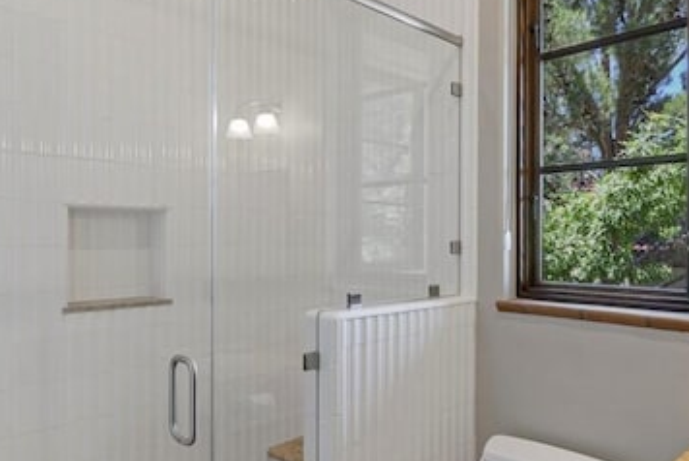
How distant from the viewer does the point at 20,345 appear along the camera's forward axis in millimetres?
1936

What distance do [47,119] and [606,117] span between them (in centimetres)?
180

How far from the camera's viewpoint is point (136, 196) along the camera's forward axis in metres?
2.07

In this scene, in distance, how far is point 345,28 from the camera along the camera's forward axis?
1.98 metres

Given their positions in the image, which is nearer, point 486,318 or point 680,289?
point 680,289

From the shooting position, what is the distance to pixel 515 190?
2.06 meters

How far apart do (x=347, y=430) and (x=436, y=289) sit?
63 cm

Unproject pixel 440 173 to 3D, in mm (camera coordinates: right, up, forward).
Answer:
(367, 214, 2141)

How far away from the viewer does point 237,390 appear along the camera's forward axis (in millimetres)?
1976

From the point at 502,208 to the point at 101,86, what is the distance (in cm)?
141

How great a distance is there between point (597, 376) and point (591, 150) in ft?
2.49

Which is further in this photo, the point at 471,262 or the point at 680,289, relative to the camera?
the point at 471,262

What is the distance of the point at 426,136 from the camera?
83.1 inches

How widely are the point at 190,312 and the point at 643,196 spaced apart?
154 centimetres

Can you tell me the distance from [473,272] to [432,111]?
0.62m

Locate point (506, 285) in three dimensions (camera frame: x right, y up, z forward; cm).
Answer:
(59, -20, 204)

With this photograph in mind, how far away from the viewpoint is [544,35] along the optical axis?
2.04 meters

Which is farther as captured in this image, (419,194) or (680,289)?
(419,194)

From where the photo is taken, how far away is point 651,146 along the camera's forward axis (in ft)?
5.70

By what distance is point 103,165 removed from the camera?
2.04 meters

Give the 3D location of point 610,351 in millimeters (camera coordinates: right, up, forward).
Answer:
(836, -379, 1717)
